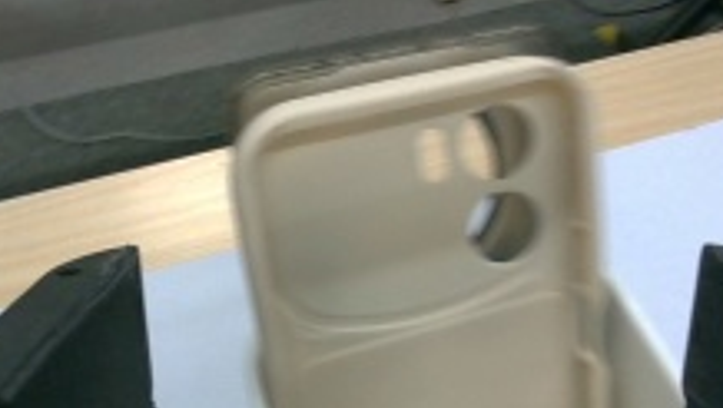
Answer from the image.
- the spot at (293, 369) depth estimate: 16.4 centimeters
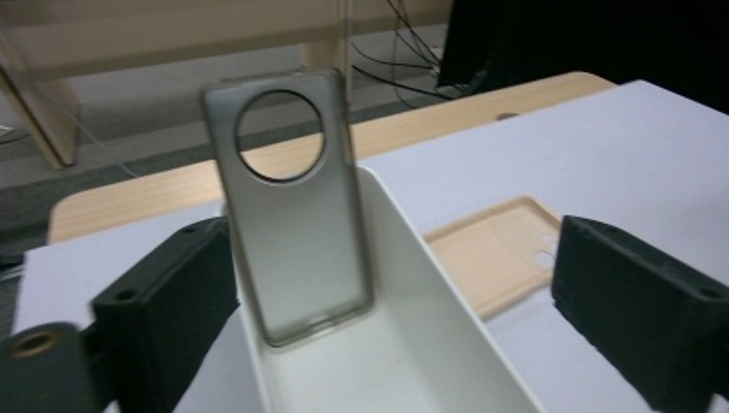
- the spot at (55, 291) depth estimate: 27.2 centimeters
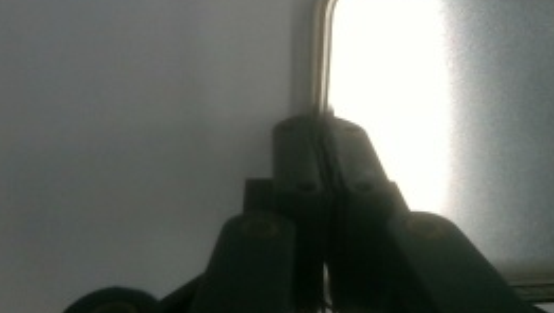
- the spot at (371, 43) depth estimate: 10.0 centimeters
